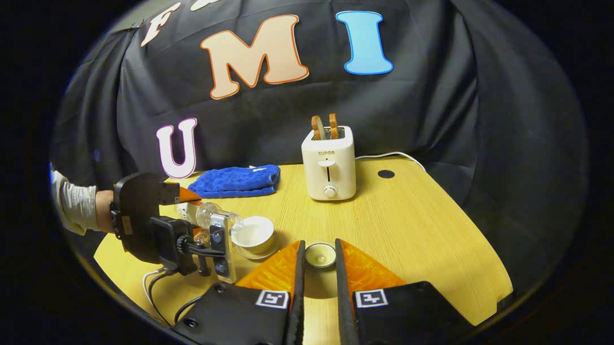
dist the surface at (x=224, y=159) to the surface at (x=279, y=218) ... 20.6 in
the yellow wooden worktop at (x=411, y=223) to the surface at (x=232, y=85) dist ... 30.3 in
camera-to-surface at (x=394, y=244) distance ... 11.1 in
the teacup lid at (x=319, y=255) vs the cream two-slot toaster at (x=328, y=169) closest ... the teacup lid
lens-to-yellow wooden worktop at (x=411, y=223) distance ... 12.6 in
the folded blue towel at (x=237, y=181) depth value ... 23.9 in
